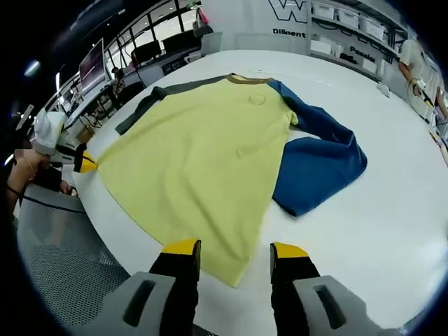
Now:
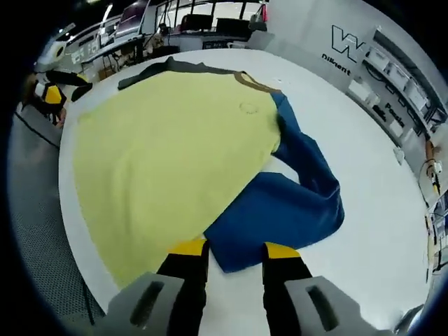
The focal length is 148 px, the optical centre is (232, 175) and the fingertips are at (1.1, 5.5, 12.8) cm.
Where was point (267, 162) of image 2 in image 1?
[289, 135]
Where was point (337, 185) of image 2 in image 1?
[352, 134]
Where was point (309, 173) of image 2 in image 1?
[327, 131]
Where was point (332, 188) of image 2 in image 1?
[349, 137]
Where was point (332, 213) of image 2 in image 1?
[356, 157]
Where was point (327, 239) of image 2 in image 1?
[360, 178]
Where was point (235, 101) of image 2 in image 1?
[242, 98]
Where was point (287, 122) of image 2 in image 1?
[295, 100]
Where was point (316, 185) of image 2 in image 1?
[336, 138]
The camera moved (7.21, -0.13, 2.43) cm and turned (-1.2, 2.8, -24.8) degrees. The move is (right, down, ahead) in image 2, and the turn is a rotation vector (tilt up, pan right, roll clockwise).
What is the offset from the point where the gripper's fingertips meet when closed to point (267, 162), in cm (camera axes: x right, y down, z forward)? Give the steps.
Match in image 1: (289, 135)
Lens distortion: too large to triangulate
Estimated depth ≈ 17.9 cm
Right of the camera = (x − centre x) × depth ÷ focal length = (267 − 232) × 17.9 ÷ 148 = 4.2 cm
Down from the camera = (y − centre y) × depth ÷ focal length = (162 − 175) × 17.9 ÷ 148 = -1.6 cm
From the fingertips = (right, down, depth) − fingertips = (4.2, -1.6, 17.9) − (1.1, 5.5, 12.8) = (3.1, -7.1, 5.1) cm
Is that point where the fingertips would close? no
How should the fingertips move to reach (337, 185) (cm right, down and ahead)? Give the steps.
Match in image 1: (352, 134)
Lens distortion: too large to triangulate
Estimated depth ≈ 14.0 cm
Right of the camera ≈ 12.1 cm
Down from the camera ≈ 1.2 cm
From the fingertips = (right, down, depth) − fingertips = (12.1, 1.2, 14.0) − (1.1, 5.5, 12.8) = (11.0, -4.3, 1.2) cm
Is that point where the fingertips would close? no
